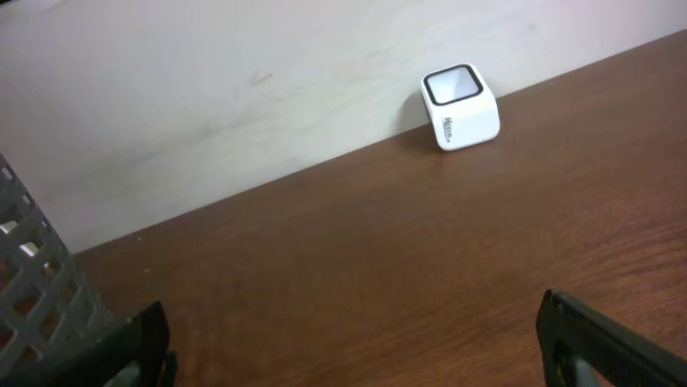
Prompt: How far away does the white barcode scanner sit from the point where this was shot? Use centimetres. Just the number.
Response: 48.6

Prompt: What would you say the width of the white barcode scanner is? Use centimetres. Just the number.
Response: 9.3

